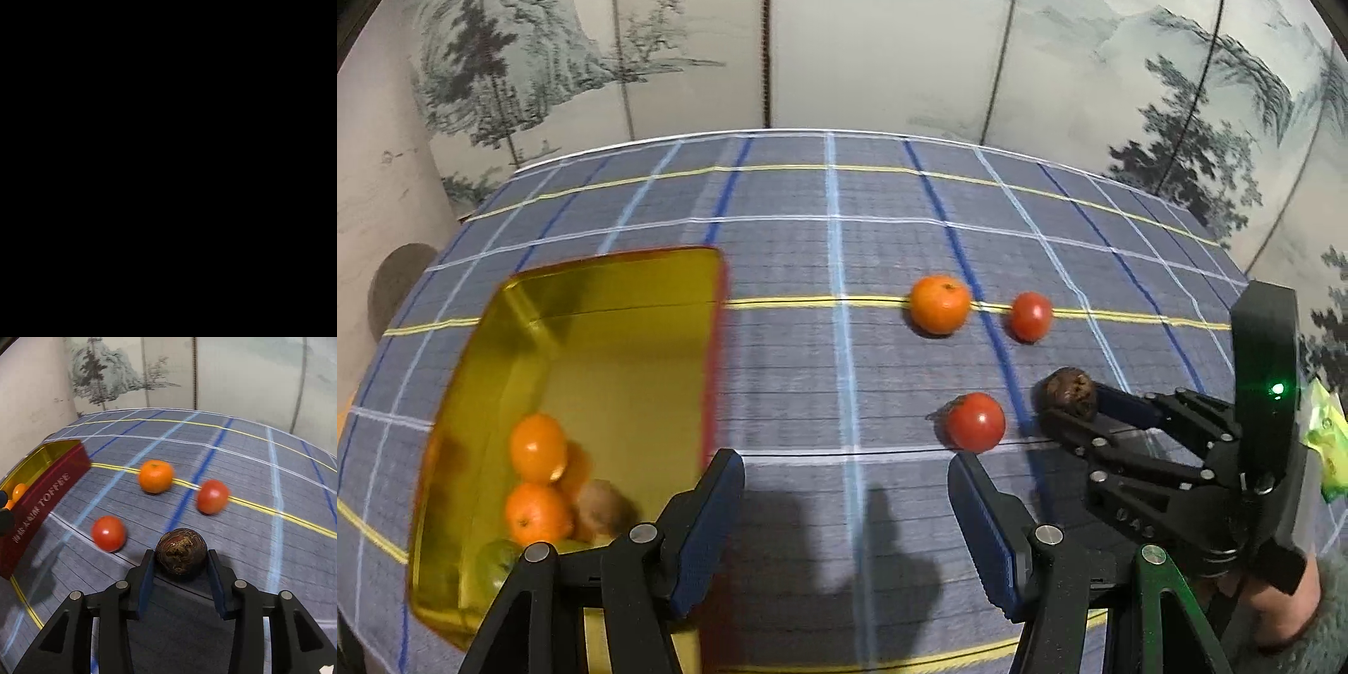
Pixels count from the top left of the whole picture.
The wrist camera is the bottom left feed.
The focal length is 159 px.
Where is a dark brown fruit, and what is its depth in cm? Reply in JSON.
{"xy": [181, 551], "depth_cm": 10.1}
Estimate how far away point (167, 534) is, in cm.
11.5
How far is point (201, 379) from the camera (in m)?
0.547
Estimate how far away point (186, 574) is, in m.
0.104
